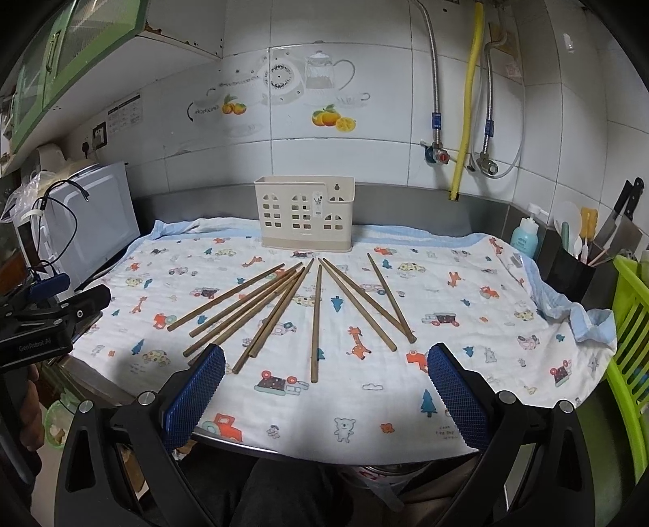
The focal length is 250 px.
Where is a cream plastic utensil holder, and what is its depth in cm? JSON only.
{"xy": [303, 211], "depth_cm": 46.5}
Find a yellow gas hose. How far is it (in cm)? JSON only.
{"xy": [467, 86], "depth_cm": 35.4}
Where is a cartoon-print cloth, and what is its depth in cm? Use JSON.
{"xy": [375, 408], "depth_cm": 22.5}
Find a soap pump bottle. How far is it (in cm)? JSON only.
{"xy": [523, 236], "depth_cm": 41.3}
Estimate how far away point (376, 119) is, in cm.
48.3
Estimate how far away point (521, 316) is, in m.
0.322
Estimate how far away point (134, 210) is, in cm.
61.3
